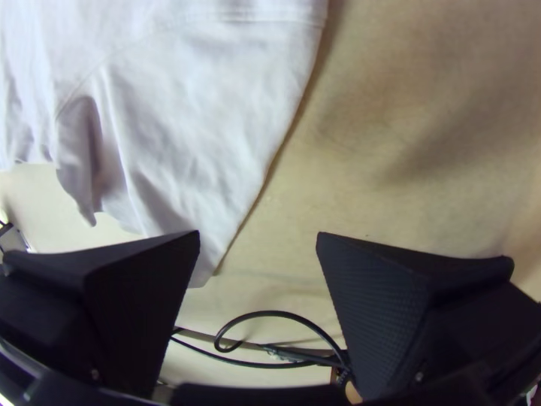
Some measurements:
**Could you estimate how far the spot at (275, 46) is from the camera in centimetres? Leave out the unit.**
9.8

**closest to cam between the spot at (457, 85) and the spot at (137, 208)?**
spot at (457, 85)

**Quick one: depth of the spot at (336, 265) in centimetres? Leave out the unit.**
9.9

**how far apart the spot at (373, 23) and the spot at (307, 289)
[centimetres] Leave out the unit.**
17.0

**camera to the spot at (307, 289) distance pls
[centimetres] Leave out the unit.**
18.0

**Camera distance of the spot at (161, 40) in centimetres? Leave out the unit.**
10.5

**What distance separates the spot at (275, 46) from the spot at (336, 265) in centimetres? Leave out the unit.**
9.6

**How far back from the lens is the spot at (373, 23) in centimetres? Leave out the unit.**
8.6

